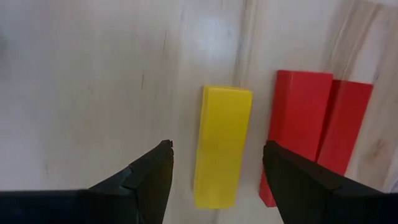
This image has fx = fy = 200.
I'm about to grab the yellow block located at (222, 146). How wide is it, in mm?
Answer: About 27 millimeters.
